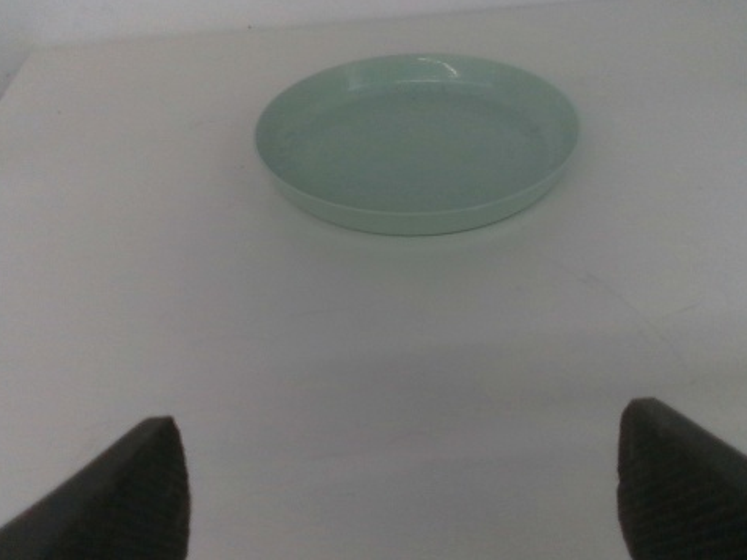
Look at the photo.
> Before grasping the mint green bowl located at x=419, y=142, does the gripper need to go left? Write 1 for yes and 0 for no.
0
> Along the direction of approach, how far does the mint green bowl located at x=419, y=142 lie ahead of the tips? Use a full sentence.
Along where the gripper points, the separation between its tips and the mint green bowl located at x=419, y=142 is 13.0 inches.
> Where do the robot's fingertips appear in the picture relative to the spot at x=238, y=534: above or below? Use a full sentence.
In the picture, the robot's fingertips are above the spot at x=238, y=534.
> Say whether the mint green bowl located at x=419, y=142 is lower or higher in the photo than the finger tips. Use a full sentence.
The mint green bowl located at x=419, y=142 is higher in the photo.
